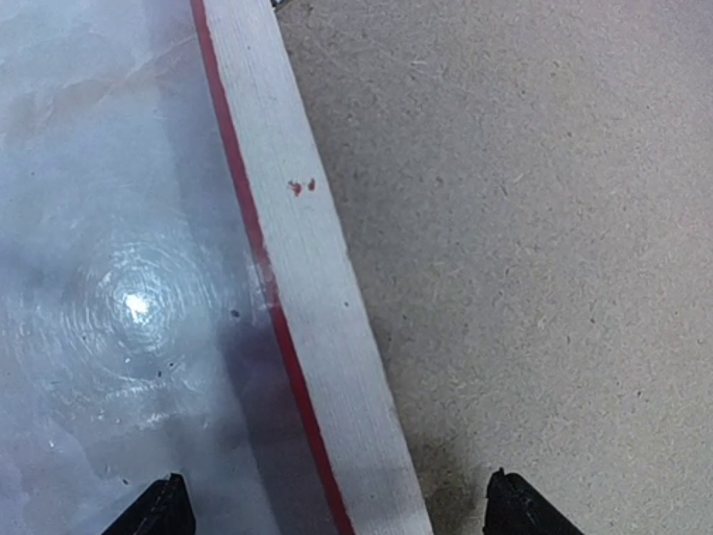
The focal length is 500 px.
Relative to the camera, the backing board at x=541, y=201 sits at a depth of 12 centimetres.
Of the spot at pixel x=431, y=21 and the rail at x=301, y=243, the more remote from the camera is the spot at pixel x=431, y=21.
Of the spot at pixel x=651, y=136 and the spot at pixel x=213, y=350, the one nearer the lens is the spot at pixel x=213, y=350.
In camera coordinates, the spot at pixel x=206, y=140 has a depth of 11 centimetres.
From where the picture was taken, the spot at pixel x=434, y=400 is about 11 centimetres away.
The z-distance from the camera to the spot at pixel x=103, y=404 is 9 centimetres.
